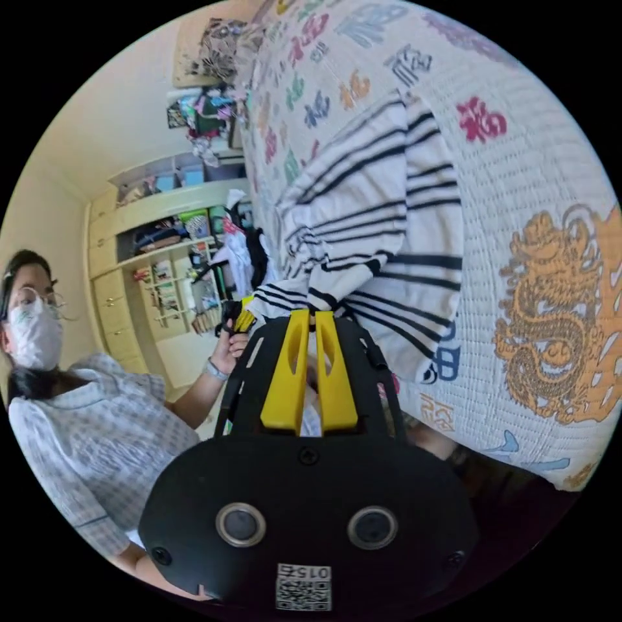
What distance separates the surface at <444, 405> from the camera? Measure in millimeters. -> 155 millimeters
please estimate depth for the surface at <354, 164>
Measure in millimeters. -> 162 millimeters
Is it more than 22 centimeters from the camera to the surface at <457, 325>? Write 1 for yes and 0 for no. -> 0
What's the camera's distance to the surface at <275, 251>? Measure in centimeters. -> 56.9 centimeters
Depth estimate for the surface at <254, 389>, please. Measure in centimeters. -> 6.9 centimeters
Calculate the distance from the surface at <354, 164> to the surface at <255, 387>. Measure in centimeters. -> 23.2 centimeters
